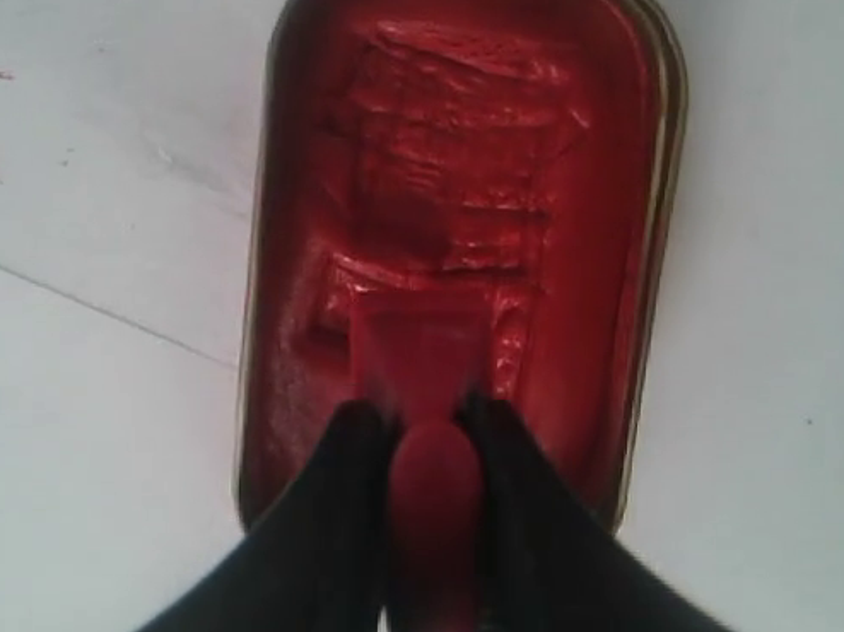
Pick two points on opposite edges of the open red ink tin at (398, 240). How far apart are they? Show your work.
Actual size: about 8.8 cm
Opposite edges: (255, 227), (658, 266)
Size in pixels = sqrt((658 - 255)^2 + (266 - 227)^2) = 405 px
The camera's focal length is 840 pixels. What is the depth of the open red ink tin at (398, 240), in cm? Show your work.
Depth = focal length * actual size / size in pixels = 840 * 8.8 / 405 = 18.3 cm
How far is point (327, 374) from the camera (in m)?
0.180
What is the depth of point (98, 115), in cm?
17.4
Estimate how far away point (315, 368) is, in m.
0.179
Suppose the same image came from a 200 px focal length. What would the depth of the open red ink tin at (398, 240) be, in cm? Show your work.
Depth = focal length * actual size / size in pixels = 200 * 8.8 / 405 = 4.3 cm
